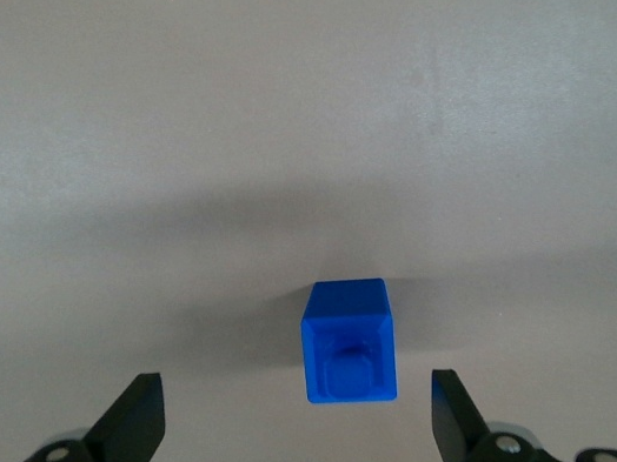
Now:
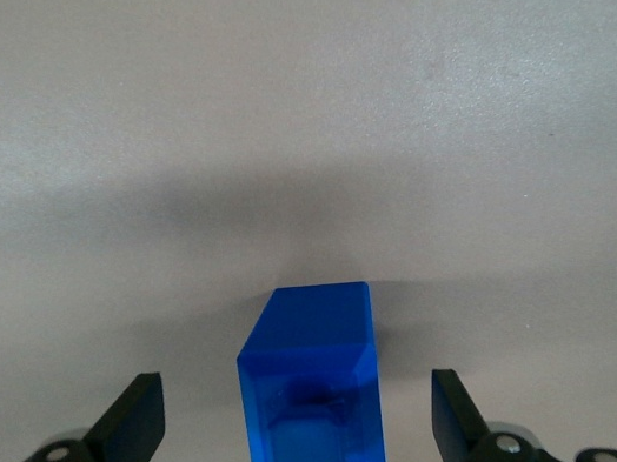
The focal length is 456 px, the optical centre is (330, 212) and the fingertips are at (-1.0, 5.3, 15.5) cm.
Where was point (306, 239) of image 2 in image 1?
[333, 245]
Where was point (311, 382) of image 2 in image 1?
[350, 337]
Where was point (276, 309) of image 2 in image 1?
[316, 295]
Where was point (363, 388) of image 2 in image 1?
[384, 343]
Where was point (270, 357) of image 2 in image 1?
[323, 322]
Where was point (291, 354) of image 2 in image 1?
[335, 320]
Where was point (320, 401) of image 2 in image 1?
[357, 349]
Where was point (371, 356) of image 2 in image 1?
[390, 323]
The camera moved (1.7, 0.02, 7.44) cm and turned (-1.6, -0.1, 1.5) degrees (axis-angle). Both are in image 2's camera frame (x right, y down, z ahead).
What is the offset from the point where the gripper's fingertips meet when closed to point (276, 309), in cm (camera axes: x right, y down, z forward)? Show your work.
Match in image 1: (316, 295)
Lens distortion: small
Without the rotation = (316, 295) rotated by (1.6, 0.1, -1.5) degrees = (319, 282)
Parallax in x = 319 - 276 = 43 px
Pixels from centre = 319 - 330 = -11 px
Depth = (focal length × move right - pixels from centre × move ahead) / parallax = (456 × 1.7 - (-11) × 7.44) / 43 = (775.2 - (-81.84)) / 43 = 857.04 / 43 = 19.9 cm
Right of the camera = (x - centre x) × depth / focal length = (276 - 330) × 19.9 / 456 = -2.4 cm
Down from the camera = (y - centre y) × depth / focal length = (309 - 212) × 19.9 / 456 = 4.2 cm
Offset = (right, down, depth) - fingertips = (-2.4, 4.2, 19.9) - (-1.0, 5.3, 15.5) = (-1.4, -1.1, 4.4) cm
Would closing now pinch that exact spot? no
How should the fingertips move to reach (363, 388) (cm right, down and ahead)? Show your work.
Match in image 1: (384, 343)
Lens distortion: small
Without the rotation = (384, 343) rotated by (1.6, 0.1, -1.5) degrees = (388, 328)
Parallax in y = 328 - 388 = -60 px
Pixels from centre = 328 - 212 = 116 px
Depth = (focal length × move down - pixels from centre × move ahead) / parallax = (456 × 0.02 - 116 × 7.44) / (-60) = (9.12 - 863.04) / (-60) = -853.92 / (-60) = 14.2 cm
Right of the camera = (x - centre x) × depth / focal length = (363 - 330) × 14.2 / 456 = 1.0 cm
Down from the camera = (y - centre y) × depth / focal length = (388 - 212) × 14.2 / 456 = 5.5 cm
Offset = (right, down, depth) - fingertips = (1.0, 5.5, 14.2) - (-1.0, 5.3, 15.5) = (2.0, 0.2, -1.3) cm
Would closing now pinch that exact spot? maybe
